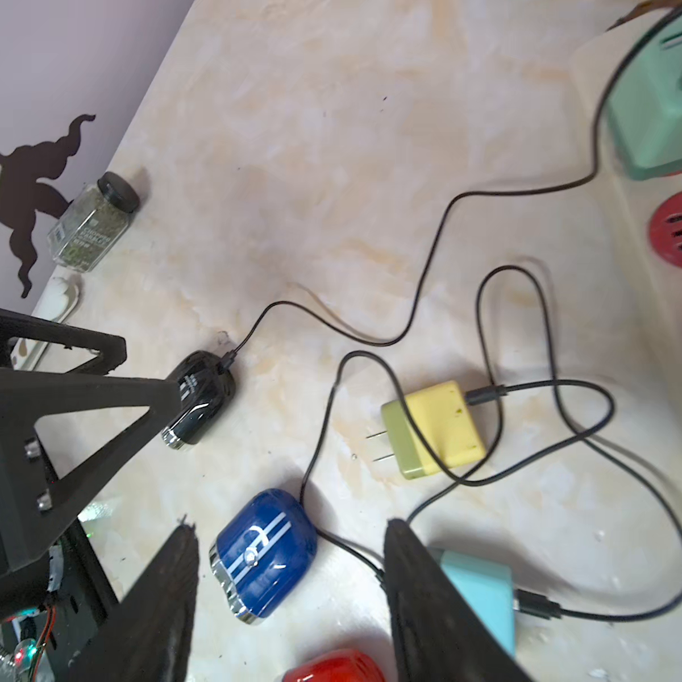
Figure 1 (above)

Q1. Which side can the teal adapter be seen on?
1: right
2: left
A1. 1

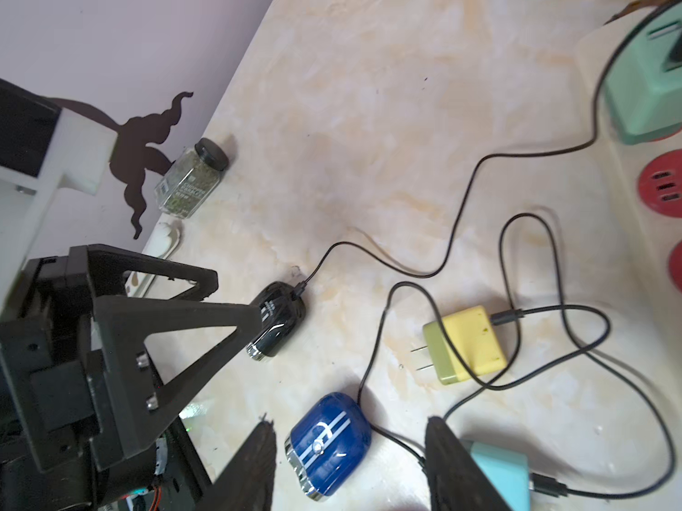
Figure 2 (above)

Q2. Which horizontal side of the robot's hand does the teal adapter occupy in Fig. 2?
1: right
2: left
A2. 1

